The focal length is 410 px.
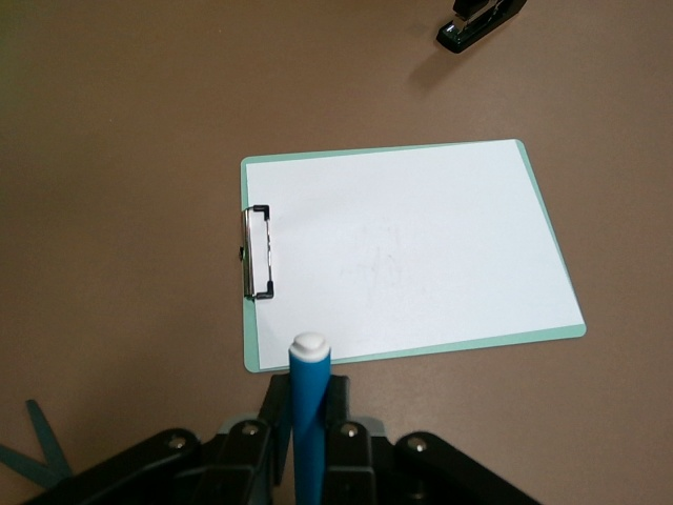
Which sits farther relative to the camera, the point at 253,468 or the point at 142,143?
the point at 142,143

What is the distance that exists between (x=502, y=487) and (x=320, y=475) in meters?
0.089

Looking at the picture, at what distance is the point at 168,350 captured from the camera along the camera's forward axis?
1.149 ft

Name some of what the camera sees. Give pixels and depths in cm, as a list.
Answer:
- marker (308, 422): 15.3 cm

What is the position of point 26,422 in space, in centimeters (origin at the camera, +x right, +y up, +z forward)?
(-25.1, -13.5, 32.4)

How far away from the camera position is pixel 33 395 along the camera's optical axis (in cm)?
33.2

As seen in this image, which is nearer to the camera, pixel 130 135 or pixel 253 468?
pixel 253 468

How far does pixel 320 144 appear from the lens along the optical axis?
442 mm

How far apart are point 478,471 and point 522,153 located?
42.0 centimetres

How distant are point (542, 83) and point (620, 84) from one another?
0.099 metres

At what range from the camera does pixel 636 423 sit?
13.41 inches

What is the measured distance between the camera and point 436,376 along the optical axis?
1.149ft

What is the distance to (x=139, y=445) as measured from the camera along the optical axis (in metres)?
0.108

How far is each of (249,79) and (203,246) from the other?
0.712ft

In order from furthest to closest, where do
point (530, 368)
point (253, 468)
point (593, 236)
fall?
point (593, 236) → point (530, 368) → point (253, 468)

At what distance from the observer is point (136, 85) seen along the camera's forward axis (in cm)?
46.7

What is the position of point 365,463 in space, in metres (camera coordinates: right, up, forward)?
(0.006, -0.051, 0.099)

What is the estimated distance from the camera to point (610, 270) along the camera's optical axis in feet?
1.297
